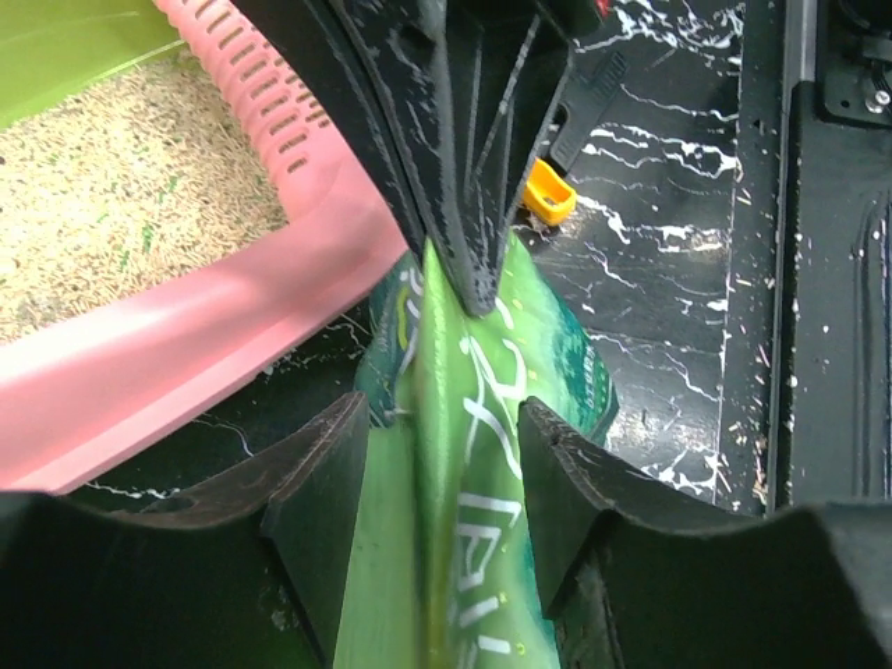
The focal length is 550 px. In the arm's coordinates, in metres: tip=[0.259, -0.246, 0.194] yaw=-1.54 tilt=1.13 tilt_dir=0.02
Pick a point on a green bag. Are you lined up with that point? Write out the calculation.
Green bag: pixel (443, 598)
Where the gripper would land if lowered vertically: (440, 409)
Offset right in the picture: about 0.002 m
Offset up in the picture: about -0.048 m
Picture right, in the arm's axes = (cos(yaw), sin(yaw)) = (cos(-1.54), sin(-1.54)) = (0.031, -1.000)
Picture up, in the arm's axes = (-sin(yaw), cos(yaw)) = (1.000, 0.031)
Move = offset right * picture right + offset up * picture up = 0.002 * (0.031, -1.000) + (-0.048) * (1.000, 0.031) = (-0.048, -0.003) m
New position = tip + move = (0.259, -0.246) + (-0.048, -0.003) = (0.211, -0.249) m
Distance to move = sqrt((-0.048)^2 + (-0.003)^2) = 0.048 m
Lined up (within 0.02 m)? 0.048 >= 0.02, so no
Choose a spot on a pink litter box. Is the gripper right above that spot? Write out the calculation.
Pink litter box: pixel (109, 379)
Where the gripper would land if lowered vertically: (440, 409)
Offset right in the picture: about -0.132 m
Offset up in the picture: about 0.019 m
Picture right, in the arm's axes = (cos(yaw), sin(yaw)) = (cos(-1.54), sin(-1.54)) = (0.031, -1.000)
Picture up, in the arm's axes = (-sin(yaw), cos(yaw)) = (1.000, 0.031)
Move = offset right * picture right + offset up * picture up = -0.132 * (0.031, -1.000) + 0.019 * (1.000, 0.031) = (0.015, 0.133) m
New position = tip + move = (0.259, -0.246) + (0.015, 0.133) = (0.274, -0.113) m
Distance to move = sqrt(0.015^2 + 0.133^2) = 0.134 m
Lined up (within 0.02 m)? 0.134 >= 0.02, so no
